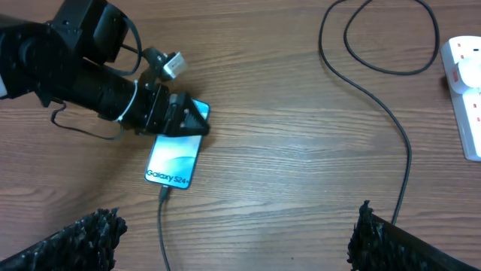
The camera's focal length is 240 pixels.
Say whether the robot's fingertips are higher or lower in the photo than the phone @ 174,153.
Lower.

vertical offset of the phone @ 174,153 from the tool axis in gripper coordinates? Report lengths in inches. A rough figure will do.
Down 5 inches.

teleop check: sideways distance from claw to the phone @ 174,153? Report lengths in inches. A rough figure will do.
Left 4 inches.

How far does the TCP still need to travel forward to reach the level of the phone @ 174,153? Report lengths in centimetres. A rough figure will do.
Around 30 centimetres.

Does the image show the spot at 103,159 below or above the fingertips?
Above.

